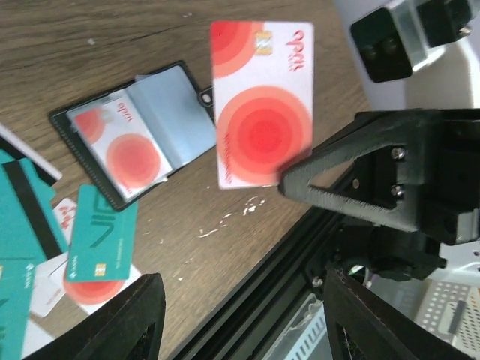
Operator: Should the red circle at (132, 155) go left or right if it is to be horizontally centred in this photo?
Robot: Right
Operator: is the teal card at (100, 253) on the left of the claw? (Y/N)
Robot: Y
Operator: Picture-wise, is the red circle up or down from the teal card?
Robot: Up
